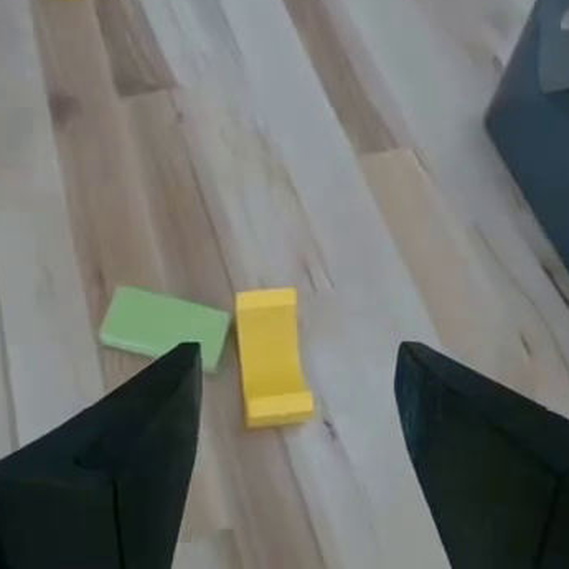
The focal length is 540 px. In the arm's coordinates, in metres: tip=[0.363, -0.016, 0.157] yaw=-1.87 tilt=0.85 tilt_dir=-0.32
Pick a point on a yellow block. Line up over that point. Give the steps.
Yellow block: pixel (279, 398)
Where the gripper would land: (269, 477)
Offset right in the image ~ 0.004 m
Offset up in the image ~ 0.029 m
Image right, in the arm's axes = (cos(yaw), sin(yaw)) = (cos(-1.87), sin(-1.87)) = (-0.295, -0.956)
Image up, in the arm's axes = (-sin(yaw), cos(yaw)) = (0.956, -0.295)
Move = offset right * image right + offset up * image up = 0.004 * (-0.295, -0.956) + 0.029 * (0.956, -0.295) = (0.027, -0.012) m
New position = tip + move = (0.363, -0.016) + (0.027, -0.012) = (0.390, -0.028) m
Length of the move = sqrt(0.027**2 + (-0.012)**2) = 0.030 m
Lined up to begin with (within 0.02 m)? 0.030 >= 0.02, so no
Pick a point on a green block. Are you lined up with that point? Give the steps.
Green block: pixel (154, 322)
Where the gripper would land: (269, 477)
Offset right in the image ~ -0.057 m
Offset up in the image ~ 0.070 m
Image right, in the arm's axes = (cos(yaw), sin(yaw)) = (cos(-1.87), sin(-1.87)) = (-0.295, -0.956)
Image up, in the arm's axes = (-sin(yaw), cos(yaw)) = (0.956, -0.295)
Move = offset right * image right + offset up * image up = -0.057 * (-0.295, -0.956) + 0.070 * (0.956, -0.295) = (0.084, 0.034) m
New position = tip + move = (0.363, -0.016) + (0.084, 0.034) = (0.447, 0.018) m
Length of the move = sqrt(0.084**2 + 0.034**2) = 0.091 m
Lined up (within 0.02 m)? 0.091 >= 0.02, so no
